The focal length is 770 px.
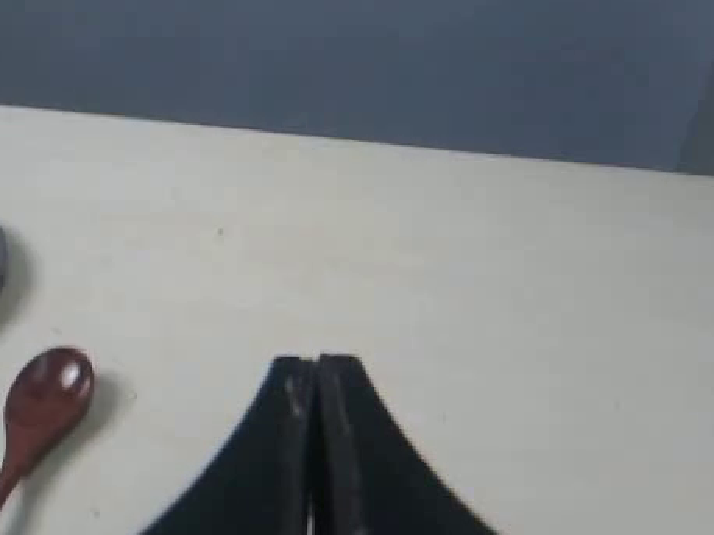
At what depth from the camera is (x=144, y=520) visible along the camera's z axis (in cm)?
33.5

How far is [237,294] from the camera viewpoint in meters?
0.476

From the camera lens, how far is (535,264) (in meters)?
0.543

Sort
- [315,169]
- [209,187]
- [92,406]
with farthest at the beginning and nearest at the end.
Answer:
1. [315,169]
2. [209,187]
3. [92,406]

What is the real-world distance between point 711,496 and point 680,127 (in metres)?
0.653

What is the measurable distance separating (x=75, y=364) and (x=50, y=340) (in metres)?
0.048

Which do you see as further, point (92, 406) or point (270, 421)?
point (92, 406)

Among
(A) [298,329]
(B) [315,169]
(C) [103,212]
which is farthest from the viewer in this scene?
(B) [315,169]

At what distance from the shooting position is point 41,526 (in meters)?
0.326

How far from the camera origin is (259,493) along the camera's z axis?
8.0 centimetres

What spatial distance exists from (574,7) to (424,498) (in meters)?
0.859

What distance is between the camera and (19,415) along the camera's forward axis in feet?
1.185

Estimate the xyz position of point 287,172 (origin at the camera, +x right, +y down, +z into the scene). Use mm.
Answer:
(-57, -78, 621)

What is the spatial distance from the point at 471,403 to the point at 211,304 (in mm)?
163

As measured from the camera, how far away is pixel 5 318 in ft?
1.417

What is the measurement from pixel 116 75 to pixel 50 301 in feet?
1.631

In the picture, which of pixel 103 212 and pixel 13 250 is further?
pixel 103 212

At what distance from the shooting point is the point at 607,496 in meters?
0.377

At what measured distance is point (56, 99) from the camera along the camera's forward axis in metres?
0.887

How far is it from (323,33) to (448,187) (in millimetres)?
319

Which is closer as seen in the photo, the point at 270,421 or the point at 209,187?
the point at 270,421

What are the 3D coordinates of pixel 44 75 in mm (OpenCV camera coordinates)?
(-365, -223, 871)

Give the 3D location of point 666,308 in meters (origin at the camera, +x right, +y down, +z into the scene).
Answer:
(0.200, 0.025, 0.514)
